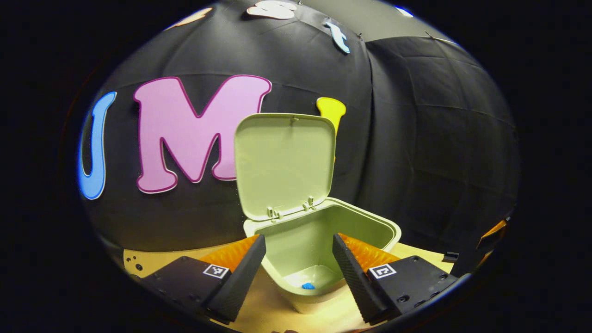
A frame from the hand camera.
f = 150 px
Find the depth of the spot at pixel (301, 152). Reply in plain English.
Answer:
Its depth is about 25.5 centimeters.
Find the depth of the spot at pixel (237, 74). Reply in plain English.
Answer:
I'd say 27.2 centimeters.
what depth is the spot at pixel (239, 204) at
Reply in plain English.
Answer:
The camera is 37.9 centimeters from the spot at pixel (239, 204).
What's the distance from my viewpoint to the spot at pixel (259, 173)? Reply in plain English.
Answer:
The spot at pixel (259, 173) sits about 22.3 centimeters away.
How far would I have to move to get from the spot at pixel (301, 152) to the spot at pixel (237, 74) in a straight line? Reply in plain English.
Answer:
Looks like 28.0 centimeters.
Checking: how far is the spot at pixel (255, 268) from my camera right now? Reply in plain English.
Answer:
Roughly 9.8 centimeters.
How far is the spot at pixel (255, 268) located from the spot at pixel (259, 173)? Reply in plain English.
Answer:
About 15.7 centimeters.
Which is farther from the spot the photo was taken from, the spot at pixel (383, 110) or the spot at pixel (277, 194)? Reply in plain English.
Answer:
Probably the spot at pixel (383, 110).
